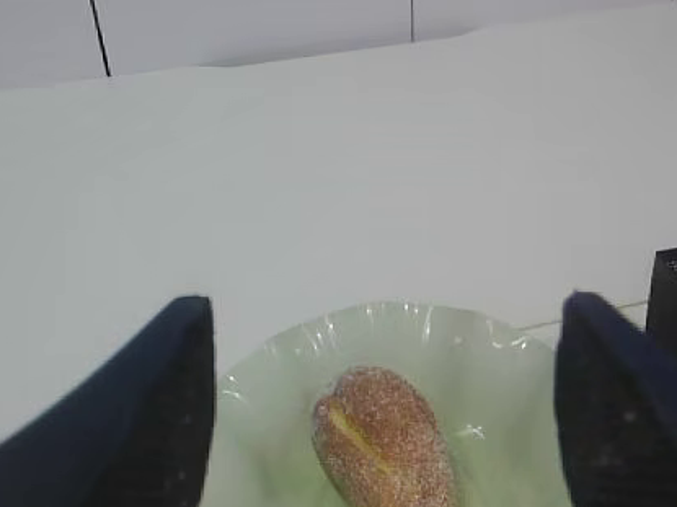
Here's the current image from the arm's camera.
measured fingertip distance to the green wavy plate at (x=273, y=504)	0.361 m
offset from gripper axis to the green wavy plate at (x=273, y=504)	0.055 m to the left / 0.268 m down
